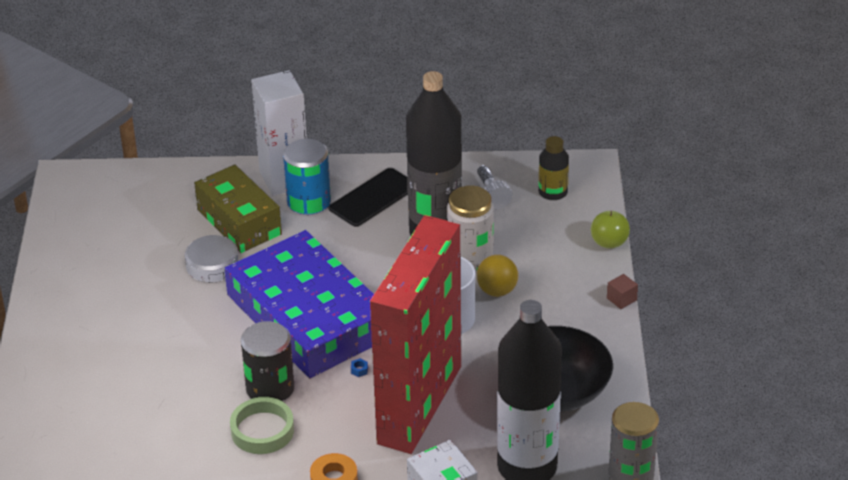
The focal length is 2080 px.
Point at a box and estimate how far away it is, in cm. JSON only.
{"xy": [277, 124], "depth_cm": 340.0}
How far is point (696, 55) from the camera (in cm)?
488.7
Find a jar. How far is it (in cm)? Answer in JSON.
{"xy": [473, 221], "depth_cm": 326.4}
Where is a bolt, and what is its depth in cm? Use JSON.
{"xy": [495, 188], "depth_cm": 342.5}
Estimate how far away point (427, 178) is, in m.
3.293
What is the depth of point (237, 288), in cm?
325.7
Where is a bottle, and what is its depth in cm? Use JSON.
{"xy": [553, 170], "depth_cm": 342.9}
